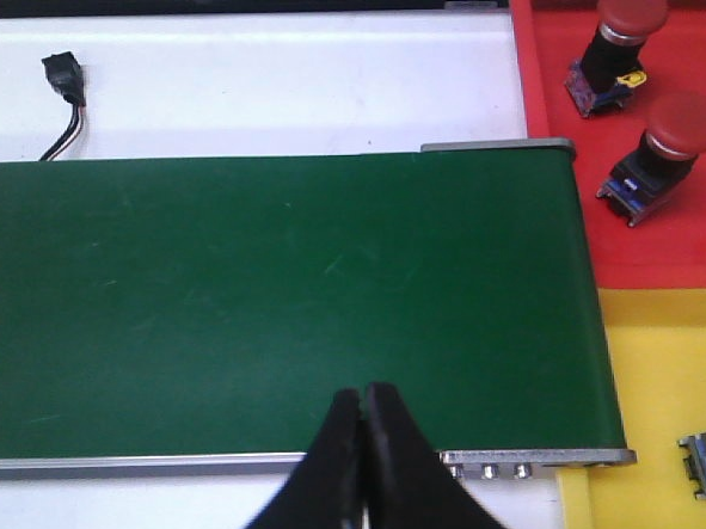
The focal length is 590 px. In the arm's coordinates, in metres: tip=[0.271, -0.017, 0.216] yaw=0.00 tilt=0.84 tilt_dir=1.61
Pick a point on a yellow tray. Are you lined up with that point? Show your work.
Yellow tray: at (634, 518)
Spot straight below the gripper: (392, 508)
Gap right in the picture ≈ 0.117 m
Gap up in the picture ≈ 0.000 m
Picture right, in the arm's axes = (cos(yaw), sin(yaw)) = (cos(0.00), sin(0.00)) = (1.000, 0.000)
Picture up, in the arm's axes = (-sin(yaw), cos(yaw)) = (0.000, 1.000)
Move = gap right * picture right + gap up * picture up = 0.117 * (1.000, 0.000) + 0.000 * (0.000, 1.000) = (0.117, 0.000) m
Goal = tip + move = (0.271, -0.017) + (0.117, 0.000) = (0.388, -0.017) m
Length of the move = sqrt(0.117^2 + 0.000^2) = 0.117 m
Lined up (within 0.02 m)? 0.117 >= 0.02, so no
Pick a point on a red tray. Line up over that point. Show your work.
Red tray: at (691, 244)
Spot straight below the gripper: (392, 508)
Gap right in the picture ≈ 0.182 m
Gap up in the picture ≈ 0.150 m
Picture right, in the arm's axes = (cos(yaw), sin(yaw)) = (cos(0.00), sin(0.00)) = (1.000, 0.000)
Picture up, in the arm's axes = (-sin(yaw), cos(yaw)) = (0.000, 1.000)
Move = gap right * picture right + gap up * picture up = 0.182 * (1.000, 0.000) + 0.150 * (0.000, 1.000) = (0.182, 0.150) m
Goal = tip + move = (0.271, -0.017) + (0.182, 0.150) = (0.453, 0.133) m
Length of the move = sqrt(0.182^2 + 0.150^2) = 0.236 m
Already lined up (within 0.02 m)? 0.236 >= 0.02, so no
